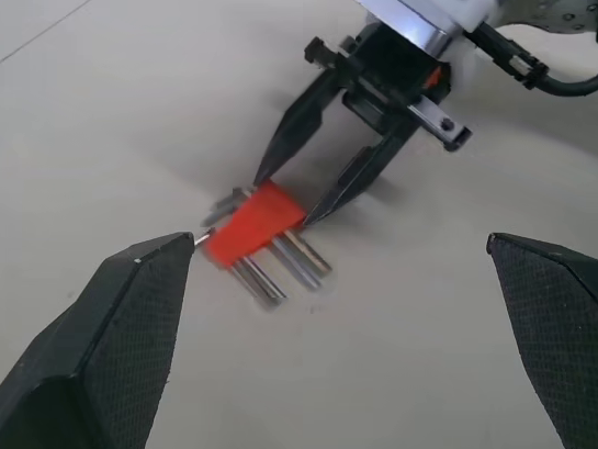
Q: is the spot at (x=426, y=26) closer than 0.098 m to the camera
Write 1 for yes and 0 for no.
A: 0
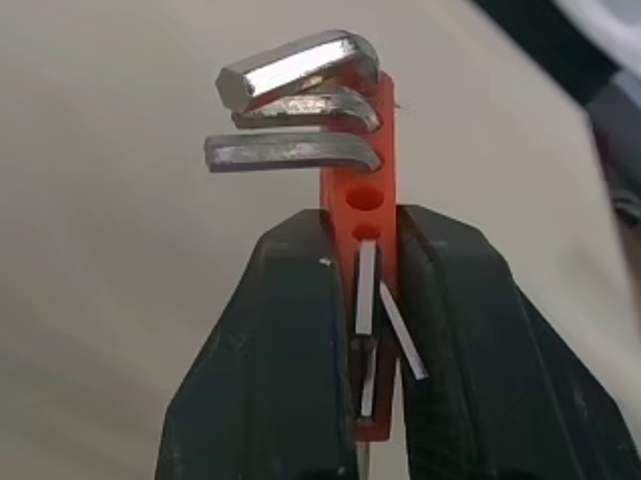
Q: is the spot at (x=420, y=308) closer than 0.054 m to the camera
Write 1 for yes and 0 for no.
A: 0
